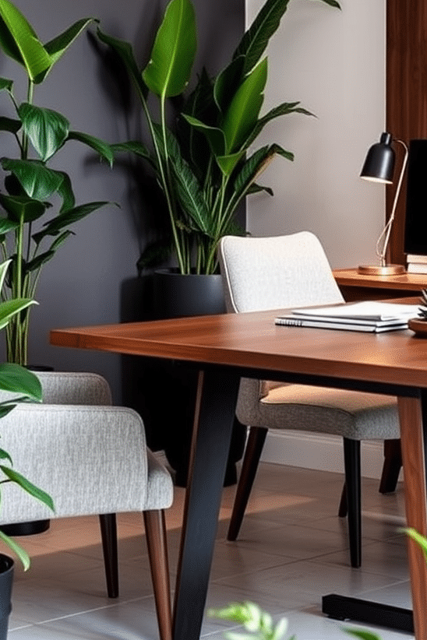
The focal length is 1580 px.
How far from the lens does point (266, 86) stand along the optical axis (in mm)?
6173

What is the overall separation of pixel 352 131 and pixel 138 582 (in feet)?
7.40

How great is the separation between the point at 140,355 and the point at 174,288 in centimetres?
199

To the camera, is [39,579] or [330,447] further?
[330,447]

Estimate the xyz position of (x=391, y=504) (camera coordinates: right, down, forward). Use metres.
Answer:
(0.61, 0.63, 5.47)

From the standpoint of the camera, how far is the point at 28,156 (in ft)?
17.9

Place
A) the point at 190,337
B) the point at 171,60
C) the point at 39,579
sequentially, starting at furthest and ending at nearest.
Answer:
the point at 171,60 > the point at 39,579 > the point at 190,337

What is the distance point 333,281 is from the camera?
15.9ft

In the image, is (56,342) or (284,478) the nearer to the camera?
(56,342)

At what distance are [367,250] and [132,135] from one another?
985 millimetres

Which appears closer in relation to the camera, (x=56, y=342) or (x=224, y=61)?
(x=56, y=342)

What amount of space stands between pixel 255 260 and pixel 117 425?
1198mm

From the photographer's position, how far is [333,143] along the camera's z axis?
6049 mm

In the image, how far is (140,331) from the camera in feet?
12.6

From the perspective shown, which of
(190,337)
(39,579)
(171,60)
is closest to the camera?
(190,337)

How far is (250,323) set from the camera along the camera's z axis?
159 inches

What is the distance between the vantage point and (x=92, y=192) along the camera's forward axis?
5.68 metres

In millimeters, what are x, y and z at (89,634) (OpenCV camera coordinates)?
(-302, 768, 3926)

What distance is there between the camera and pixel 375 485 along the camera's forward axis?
5851 millimetres

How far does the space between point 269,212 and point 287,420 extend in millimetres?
2074

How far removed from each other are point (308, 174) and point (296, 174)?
6 centimetres

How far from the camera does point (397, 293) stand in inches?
206

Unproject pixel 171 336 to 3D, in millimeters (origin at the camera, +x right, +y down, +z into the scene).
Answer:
(-100, 39, 3718)
